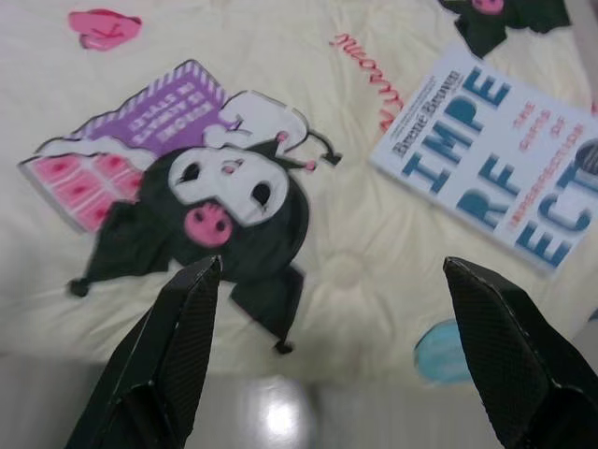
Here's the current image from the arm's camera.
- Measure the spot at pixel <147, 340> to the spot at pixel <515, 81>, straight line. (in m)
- 0.411 m
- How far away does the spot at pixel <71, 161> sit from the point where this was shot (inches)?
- 13.2 in
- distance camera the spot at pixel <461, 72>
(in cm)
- 38.0 cm
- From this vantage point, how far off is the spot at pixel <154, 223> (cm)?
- 32.8 cm
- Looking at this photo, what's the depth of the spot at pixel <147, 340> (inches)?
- 2.9 in
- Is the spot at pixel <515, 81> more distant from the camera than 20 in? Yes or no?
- no
